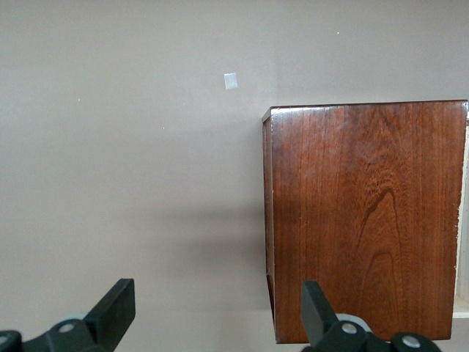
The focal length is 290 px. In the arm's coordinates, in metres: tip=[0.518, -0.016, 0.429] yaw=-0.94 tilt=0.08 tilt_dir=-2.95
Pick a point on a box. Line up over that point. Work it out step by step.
Box: pixel (366, 220)
Going straight down, the gripper lands at: (239, 174)
Offset right in the image ≈ 0.178 m
Offset up in the image ≈ -0.033 m
Image right, in the arm's axes = (cos(yaw), sin(yaw)) = (cos(-0.94), sin(-0.94)) = (0.590, -0.808)
Image up, in the arm's axes = (-sin(yaw), cos(yaw)) = (0.808, 0.590)
Move = offset right * image right + offset up * image up = 0.178 * (0.590, -0.808) + (-0.033) * (0.808, 0.590) = (0.078, -0.163) m
Target = tip + move = (0.518, -0.016) + (0.078, -0.163) = (0.596, -0.179) m
Length of the move = sqrt(0.078^2 + (-0.163)^2) = 0.181 m
Lined up before the move (within 0.02 m)? 0.181 >= 0.02, so no
